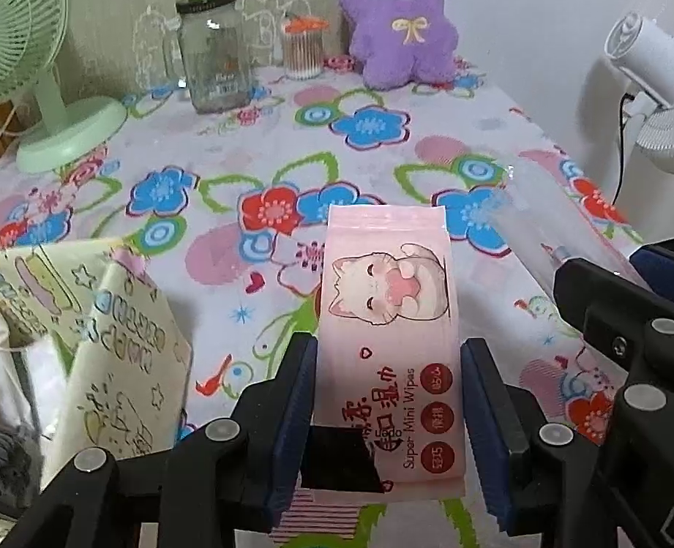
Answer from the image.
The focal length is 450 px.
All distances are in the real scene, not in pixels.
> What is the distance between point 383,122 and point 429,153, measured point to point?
7.8 centimetres
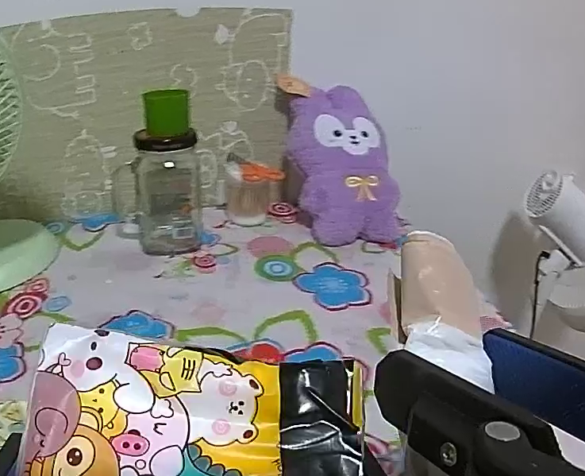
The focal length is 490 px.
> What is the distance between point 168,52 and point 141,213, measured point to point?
22.8 centimetres
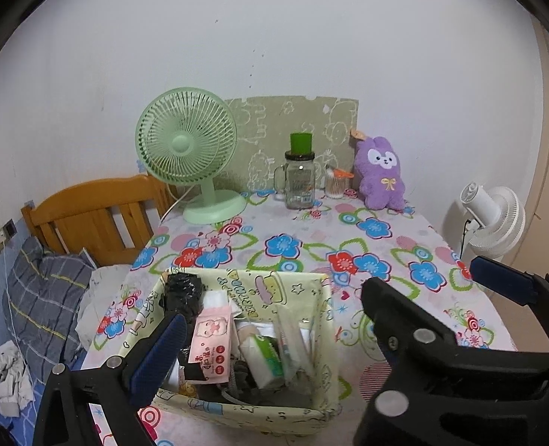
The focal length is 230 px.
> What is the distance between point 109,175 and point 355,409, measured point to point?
90.1 centimetres
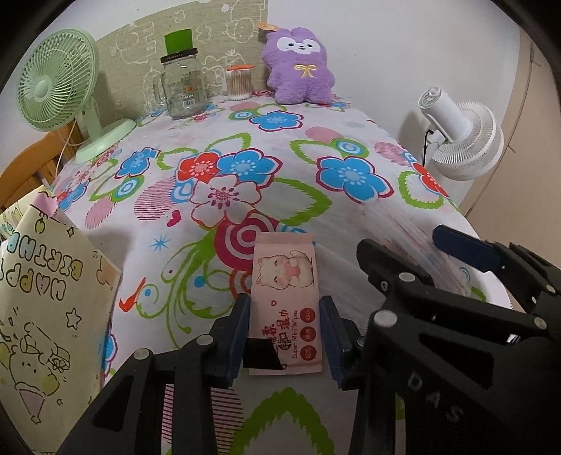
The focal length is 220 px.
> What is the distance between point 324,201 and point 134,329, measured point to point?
18.1 centimetres
